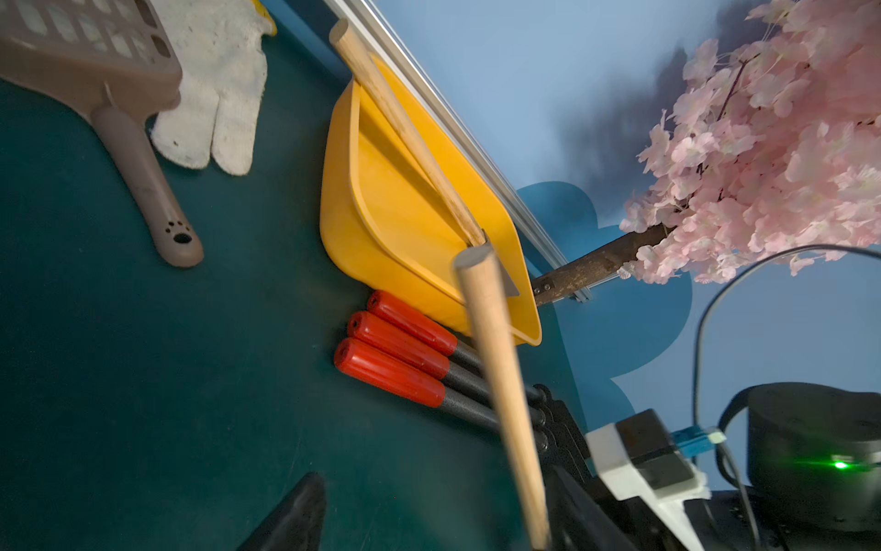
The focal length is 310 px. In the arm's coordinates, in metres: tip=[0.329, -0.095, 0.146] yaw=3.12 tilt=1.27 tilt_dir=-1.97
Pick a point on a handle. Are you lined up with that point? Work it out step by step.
Handle: at (120, 132)
Going straight down, the gripper lands at: (243, 502)
Offset right in the picture ~ -0.125 m
Offset up in the picture ~ 0.153 m
Picture right, in the arm's axes = (cos(yaw), sin(yaw)) = (cos(3.12), sin(3.12)) = (-1.000, 0.022)
Picture up, in the arm's axes = (-sin(yaw), cos(yaw)) = (-0.022, -1.000)
Move = offset right * picture right + offset up * picture up = -0.125 * (-1.000, 0.022) + 0.153 * (-0.022, -1.000) = (0.122, -0.156) m
New position = tip + move = (0.329, -0.095) + (0.122, -0.156) = (0.451, -0.251) m
Length of the move = sqrt(0.122**2 + (-0.156)**2) = 0.198 m
Lined up (within 0.02 m)? 0.198 >= 0.02, so no
